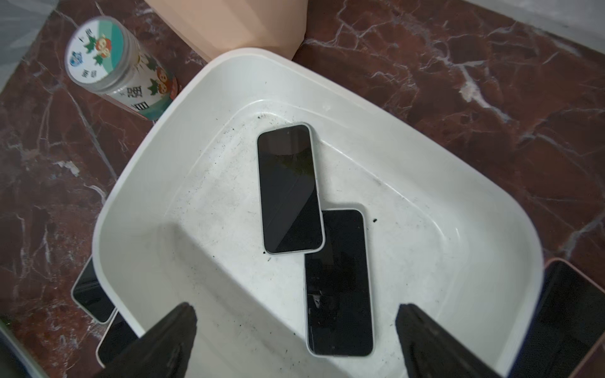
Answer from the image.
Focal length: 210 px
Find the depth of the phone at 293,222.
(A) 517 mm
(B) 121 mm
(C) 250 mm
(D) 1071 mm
C
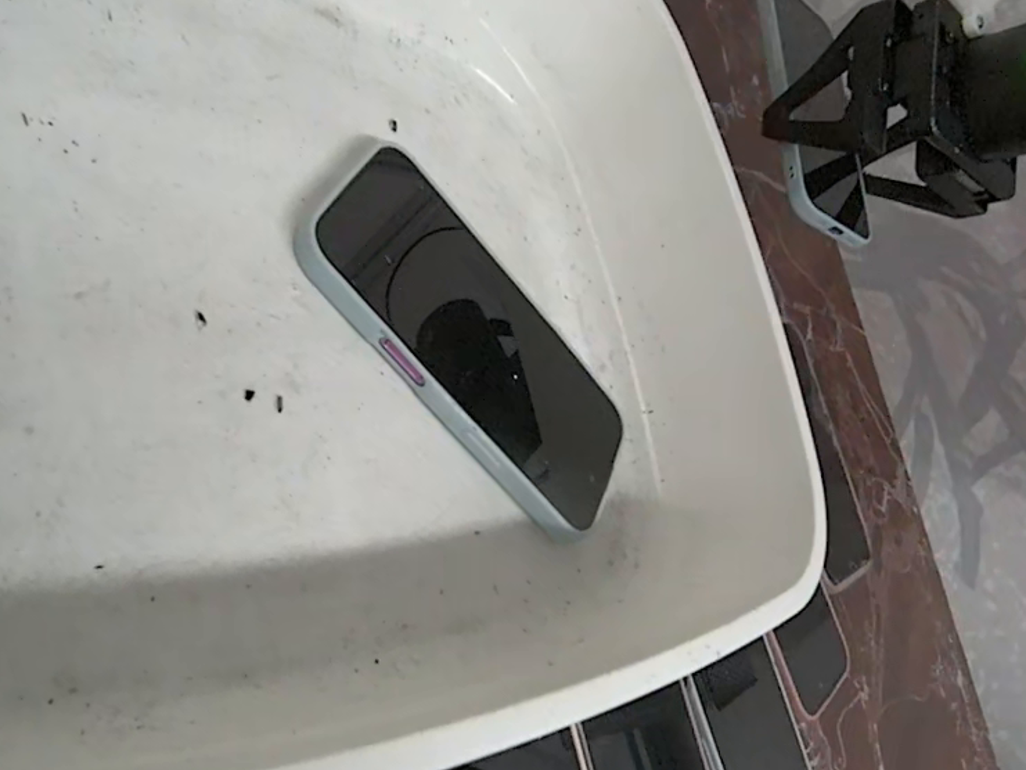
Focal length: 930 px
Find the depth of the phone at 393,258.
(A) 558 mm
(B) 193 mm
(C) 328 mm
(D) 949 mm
C
